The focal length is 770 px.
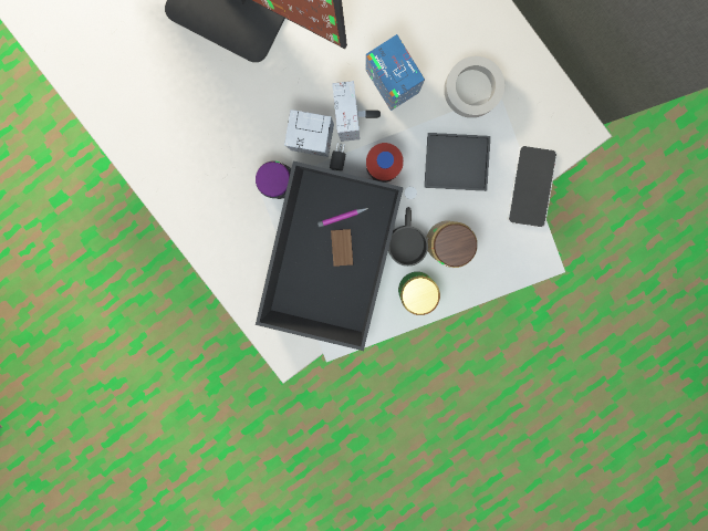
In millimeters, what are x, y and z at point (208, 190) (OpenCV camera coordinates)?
(-290, -149, 1528)

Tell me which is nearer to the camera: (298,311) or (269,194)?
(269,194)

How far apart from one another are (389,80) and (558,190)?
3.962ft

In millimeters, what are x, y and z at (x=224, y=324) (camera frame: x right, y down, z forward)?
(-416, 189, 2455)

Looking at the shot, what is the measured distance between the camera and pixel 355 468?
8.143 feet

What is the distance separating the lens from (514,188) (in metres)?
1.509

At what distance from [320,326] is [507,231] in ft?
1.363

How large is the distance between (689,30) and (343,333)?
79.4 cm

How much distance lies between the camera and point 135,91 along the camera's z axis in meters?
1.516

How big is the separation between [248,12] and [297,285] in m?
0.542

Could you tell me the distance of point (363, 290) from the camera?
1.534 metres

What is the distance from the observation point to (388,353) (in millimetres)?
2453

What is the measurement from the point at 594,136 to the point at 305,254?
615mm

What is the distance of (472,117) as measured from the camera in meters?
1.506

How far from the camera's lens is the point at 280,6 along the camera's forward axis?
1.269 meters

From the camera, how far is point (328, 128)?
1.387 metres

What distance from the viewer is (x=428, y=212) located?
4.999 feet

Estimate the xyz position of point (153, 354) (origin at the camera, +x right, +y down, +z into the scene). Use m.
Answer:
(-0.645, 0.286, 2.466)

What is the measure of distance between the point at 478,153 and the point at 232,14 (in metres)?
0.549
